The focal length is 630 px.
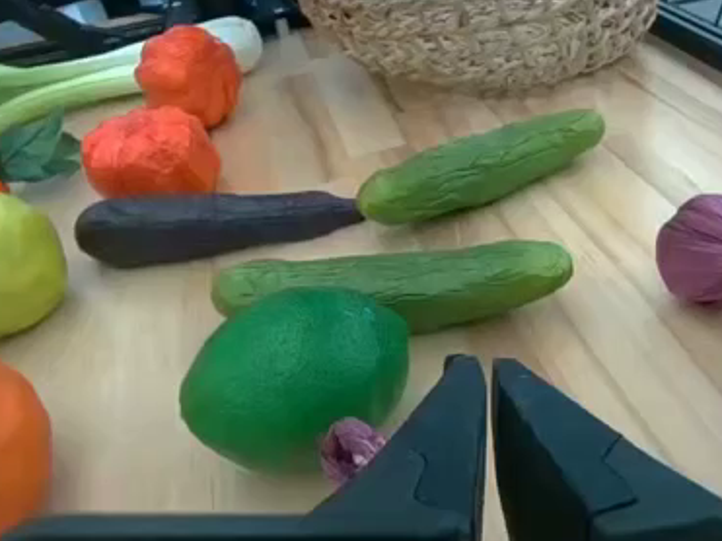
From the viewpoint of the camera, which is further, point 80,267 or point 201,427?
point 80,267

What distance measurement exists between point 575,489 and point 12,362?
331 millimetres

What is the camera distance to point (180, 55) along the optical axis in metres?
0.453

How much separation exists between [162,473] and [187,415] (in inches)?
2.31

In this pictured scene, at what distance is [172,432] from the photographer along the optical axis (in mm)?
276

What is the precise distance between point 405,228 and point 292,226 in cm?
6.5

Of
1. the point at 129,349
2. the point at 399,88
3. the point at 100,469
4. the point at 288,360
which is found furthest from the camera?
the point at 399,88

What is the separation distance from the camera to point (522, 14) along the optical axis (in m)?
0.408

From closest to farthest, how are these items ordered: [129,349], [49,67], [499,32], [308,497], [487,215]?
1. [308,497]
2. [129,349]
3. [487,215]
4. [499,32]
5. [49,67]

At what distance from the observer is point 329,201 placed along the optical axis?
14.82 inches

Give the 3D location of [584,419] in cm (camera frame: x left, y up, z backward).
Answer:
(-2.8, -1.9, -7.6)

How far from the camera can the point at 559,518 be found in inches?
2.55

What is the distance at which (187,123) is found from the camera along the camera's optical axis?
0.410 meters

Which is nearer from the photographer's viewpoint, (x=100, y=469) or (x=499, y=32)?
(x=100, y=469)

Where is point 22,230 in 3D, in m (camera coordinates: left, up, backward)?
(0.167, 0.020, -0.333)

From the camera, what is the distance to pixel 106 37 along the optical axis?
0.661 metres

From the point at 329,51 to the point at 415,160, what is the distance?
0.306 metres

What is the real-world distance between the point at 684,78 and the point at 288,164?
1.003 feet

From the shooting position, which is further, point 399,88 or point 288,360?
point 399,88

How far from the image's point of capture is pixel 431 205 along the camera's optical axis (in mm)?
347

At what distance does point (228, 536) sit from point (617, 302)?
0.286 m

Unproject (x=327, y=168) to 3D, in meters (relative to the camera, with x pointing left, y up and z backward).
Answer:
(0.020, 0.069, -0.429)

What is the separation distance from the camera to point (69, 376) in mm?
315
